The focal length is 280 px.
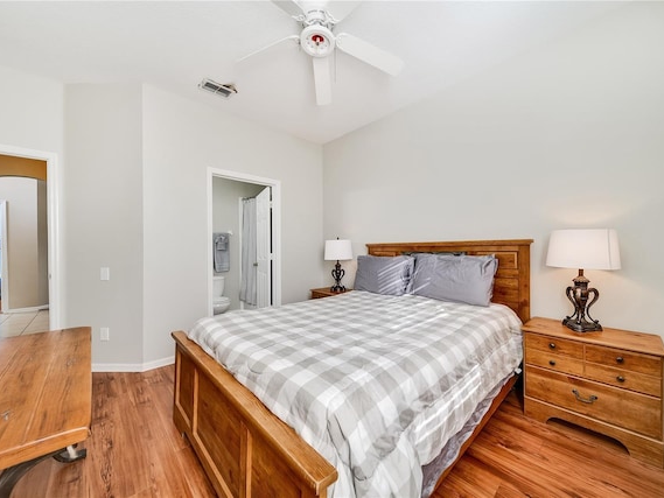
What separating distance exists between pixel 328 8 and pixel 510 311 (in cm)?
246

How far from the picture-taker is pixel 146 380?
8.69 ft

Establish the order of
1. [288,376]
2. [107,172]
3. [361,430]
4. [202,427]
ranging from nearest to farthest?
[361,430] → [288,376] → [202,427] → [107,172]

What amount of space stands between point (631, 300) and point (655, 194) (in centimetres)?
72

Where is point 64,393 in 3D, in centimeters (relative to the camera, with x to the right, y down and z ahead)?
(-95, 52, 105)

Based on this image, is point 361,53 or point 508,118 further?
point 508,118

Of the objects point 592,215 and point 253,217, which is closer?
point 592,215

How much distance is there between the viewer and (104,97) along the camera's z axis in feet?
9.40

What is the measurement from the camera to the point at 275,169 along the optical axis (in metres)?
3.86

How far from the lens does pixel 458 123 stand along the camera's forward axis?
2.77m

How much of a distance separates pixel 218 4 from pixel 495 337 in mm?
2881

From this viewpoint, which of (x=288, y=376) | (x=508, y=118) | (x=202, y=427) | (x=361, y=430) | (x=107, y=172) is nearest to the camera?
(x=361, y=430)

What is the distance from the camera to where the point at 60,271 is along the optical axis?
2811 mm

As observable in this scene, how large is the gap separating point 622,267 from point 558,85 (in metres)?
1.47

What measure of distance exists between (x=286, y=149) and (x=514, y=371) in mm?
3594

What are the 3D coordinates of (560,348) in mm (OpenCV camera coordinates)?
(1499, 648, 1789)

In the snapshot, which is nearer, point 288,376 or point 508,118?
point 288,376

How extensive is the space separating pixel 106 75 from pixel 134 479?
3.25m

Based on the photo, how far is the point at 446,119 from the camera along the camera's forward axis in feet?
9.36

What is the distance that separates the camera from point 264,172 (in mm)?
3751

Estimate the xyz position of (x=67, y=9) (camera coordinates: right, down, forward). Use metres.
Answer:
(-1.79, -1.62, 2.00)

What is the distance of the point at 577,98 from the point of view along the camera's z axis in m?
2.08

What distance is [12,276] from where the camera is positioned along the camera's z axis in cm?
520
